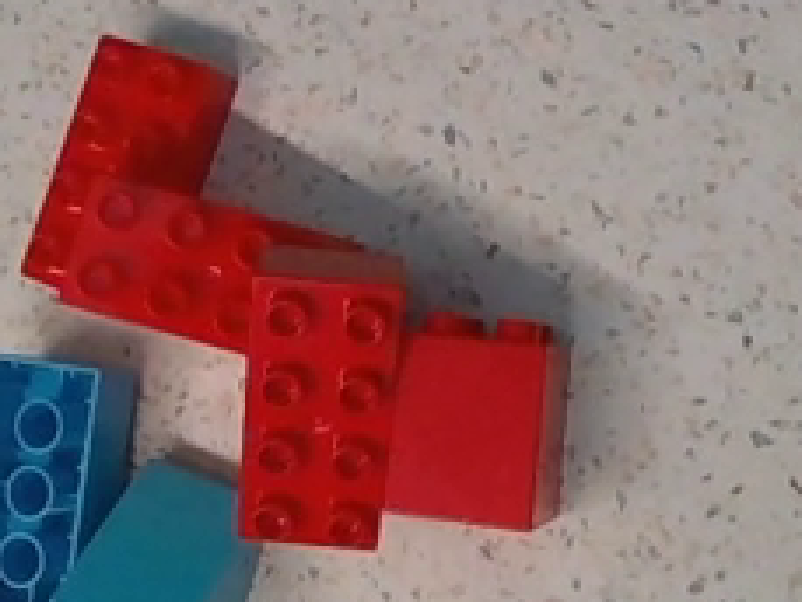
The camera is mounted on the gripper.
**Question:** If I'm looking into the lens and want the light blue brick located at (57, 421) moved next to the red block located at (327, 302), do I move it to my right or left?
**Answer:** Left

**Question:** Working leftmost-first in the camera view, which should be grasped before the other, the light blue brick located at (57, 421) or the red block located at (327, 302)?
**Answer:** The light blue brick

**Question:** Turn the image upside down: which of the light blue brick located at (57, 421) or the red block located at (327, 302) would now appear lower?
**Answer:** The red block

